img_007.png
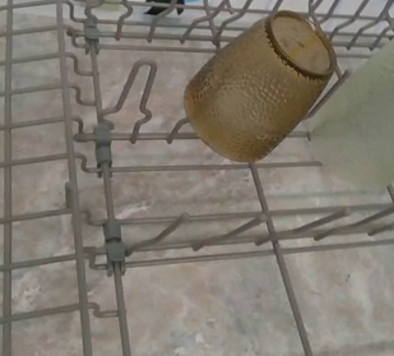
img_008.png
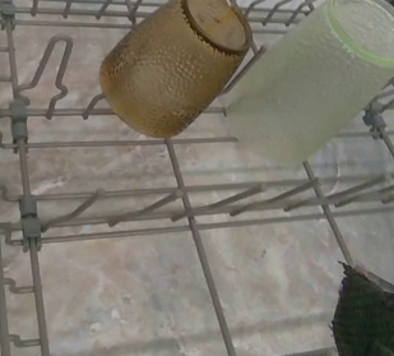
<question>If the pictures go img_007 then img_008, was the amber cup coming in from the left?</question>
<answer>No</answer>
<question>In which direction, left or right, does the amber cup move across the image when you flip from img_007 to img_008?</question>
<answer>Left</answer>
